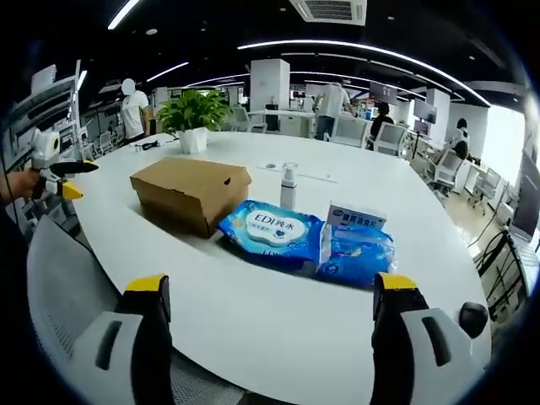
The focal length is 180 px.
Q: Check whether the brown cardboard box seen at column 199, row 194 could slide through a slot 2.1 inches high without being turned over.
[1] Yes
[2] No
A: 2
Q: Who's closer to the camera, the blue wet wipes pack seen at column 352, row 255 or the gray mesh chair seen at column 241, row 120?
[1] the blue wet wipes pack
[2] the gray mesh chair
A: 1
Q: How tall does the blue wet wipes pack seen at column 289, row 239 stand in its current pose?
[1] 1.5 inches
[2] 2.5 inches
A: 1
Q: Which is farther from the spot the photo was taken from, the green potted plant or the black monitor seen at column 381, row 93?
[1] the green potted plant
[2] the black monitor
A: 2
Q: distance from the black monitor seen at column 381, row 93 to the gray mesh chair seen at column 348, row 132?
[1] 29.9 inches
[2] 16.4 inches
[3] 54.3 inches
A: 3
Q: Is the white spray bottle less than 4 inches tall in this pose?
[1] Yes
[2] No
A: 2
